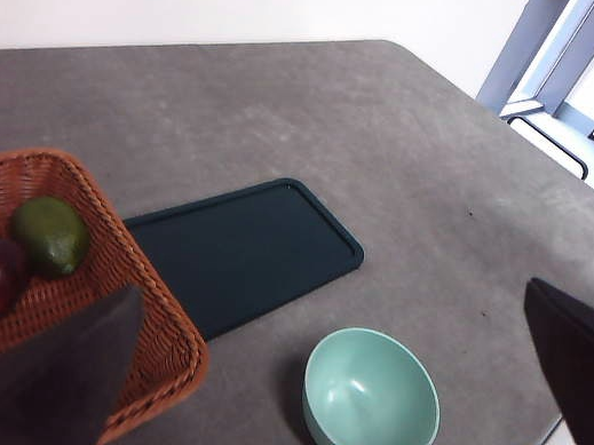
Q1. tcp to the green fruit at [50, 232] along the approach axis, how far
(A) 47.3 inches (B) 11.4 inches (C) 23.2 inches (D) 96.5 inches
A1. (B)

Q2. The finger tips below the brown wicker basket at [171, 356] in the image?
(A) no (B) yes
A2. (A)

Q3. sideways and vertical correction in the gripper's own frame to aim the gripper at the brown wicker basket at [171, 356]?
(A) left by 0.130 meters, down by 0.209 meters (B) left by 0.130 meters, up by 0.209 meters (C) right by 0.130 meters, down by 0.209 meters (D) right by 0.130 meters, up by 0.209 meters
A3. (A)

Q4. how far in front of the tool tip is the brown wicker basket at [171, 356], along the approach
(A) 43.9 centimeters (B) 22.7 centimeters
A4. (B)

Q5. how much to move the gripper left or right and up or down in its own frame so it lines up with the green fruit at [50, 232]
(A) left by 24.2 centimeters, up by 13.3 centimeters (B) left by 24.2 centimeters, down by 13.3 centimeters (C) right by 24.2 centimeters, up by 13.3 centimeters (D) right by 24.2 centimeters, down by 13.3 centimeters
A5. (B)

